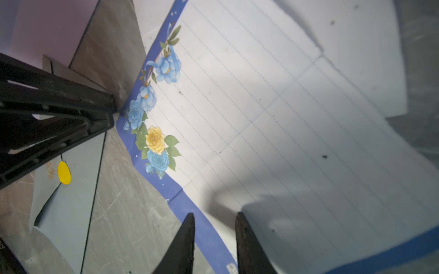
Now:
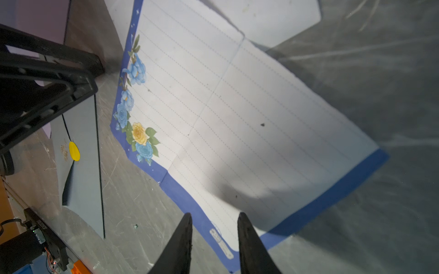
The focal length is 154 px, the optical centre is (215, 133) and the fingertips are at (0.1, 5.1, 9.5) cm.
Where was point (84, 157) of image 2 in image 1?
[75, 182]
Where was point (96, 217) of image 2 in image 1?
[75, 251]
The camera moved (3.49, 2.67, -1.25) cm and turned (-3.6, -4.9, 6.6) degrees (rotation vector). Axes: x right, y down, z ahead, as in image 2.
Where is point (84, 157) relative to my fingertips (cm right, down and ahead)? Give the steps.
Same point in image 1: (75, 182)
Lens distortion: small
Corrected for the turn = (75, 182) rotated by (3.6, 4.9, -6.6) degrees = (105, 182)
Parallax in y = 182 − 157 = 25 px
Pixels from centre = 182 − 133 = 49 px
Depth = (focal length × move down − pixels from centre × move ahead) / parallax = (154 × 2.67 − 49 × (-1.25)) / 25 = (411.18 − (-61.25)) / 25 = 472.43 / 25 = 18.9 cm
Right of the camera ≈ -16.0 cm
Down from the camera ≈ 2.8 cm
Offset = (right, down, depth) − fingertips = (-16.0, 2.8, 18.9) − (0.1, 5.1, 9.5) = (-16.1, -2.3, 9.4) cm
Between the fingers? no
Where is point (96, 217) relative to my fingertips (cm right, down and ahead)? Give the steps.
Same point in image 1: (75, 251)
Lens distortion: small
Corrected for the turn = (75, 251) rotated by (3.6, 4.9, -6.6) degrees = (115, 242)
Parallax in y = 242 − 217 = 25 px
Pixels from centre = 242 − 133 = 109 px
Depth = (focal length × move down − pixels from centre × move ahead) / parallax = (154 × 2.67 − 109 × (-1.25)) / 25 = (411.18 − (-136.25)) / 25 = 547.43 / 25 = 21.9 cm
Right of the camera ≈ -16.9 cm
Down from the camera ≈ 11.2 cm
Offset = (right, down, depth) − fingertips = (-16.9, 11.2, 21.9) − (0.1, 5.1, 9.5) = (-17.0, 6.1, 12.4) cm
Between the fingers? no
